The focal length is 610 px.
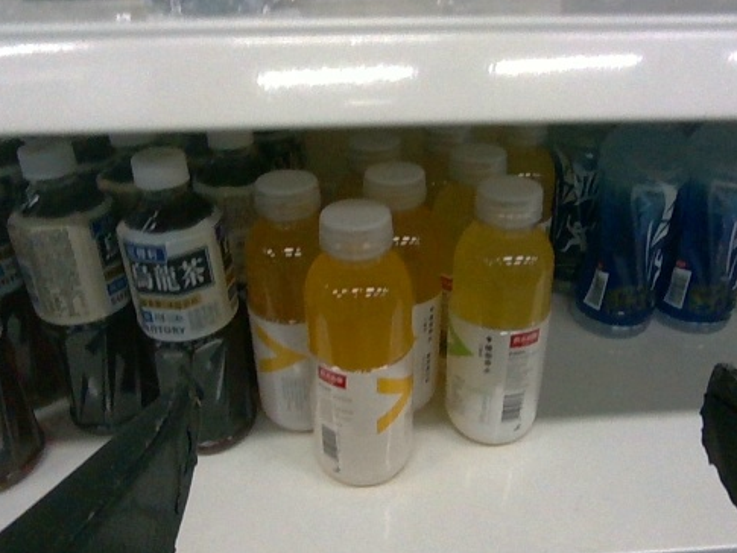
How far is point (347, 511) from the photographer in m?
0.385

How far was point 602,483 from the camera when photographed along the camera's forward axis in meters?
0.399

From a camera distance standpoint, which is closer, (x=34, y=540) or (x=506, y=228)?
(x=34, y=540)

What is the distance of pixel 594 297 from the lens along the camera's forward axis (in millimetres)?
521

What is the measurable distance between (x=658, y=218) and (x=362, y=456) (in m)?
0.299

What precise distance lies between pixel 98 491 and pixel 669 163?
48.3 cm

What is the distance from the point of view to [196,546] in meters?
0.367

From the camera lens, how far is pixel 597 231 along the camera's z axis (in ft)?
1.675

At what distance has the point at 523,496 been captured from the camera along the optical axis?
39.2 centimetres

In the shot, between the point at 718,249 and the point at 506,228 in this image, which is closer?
the point at 506,228

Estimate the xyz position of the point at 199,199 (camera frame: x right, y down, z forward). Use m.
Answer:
(-0.099, -0.045, 0.363)

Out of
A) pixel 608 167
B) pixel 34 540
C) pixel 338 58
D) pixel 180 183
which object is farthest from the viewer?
pixel 608 167

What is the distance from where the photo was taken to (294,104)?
7.78 inches

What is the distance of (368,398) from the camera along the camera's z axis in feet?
1.162

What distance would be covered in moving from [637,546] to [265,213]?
0.299 m

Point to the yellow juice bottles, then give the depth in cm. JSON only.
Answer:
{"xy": [362, 341], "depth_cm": 33.9}

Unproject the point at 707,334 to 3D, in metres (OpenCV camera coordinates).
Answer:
(0.303, 0.053, 0.531)

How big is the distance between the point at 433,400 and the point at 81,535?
406 mm
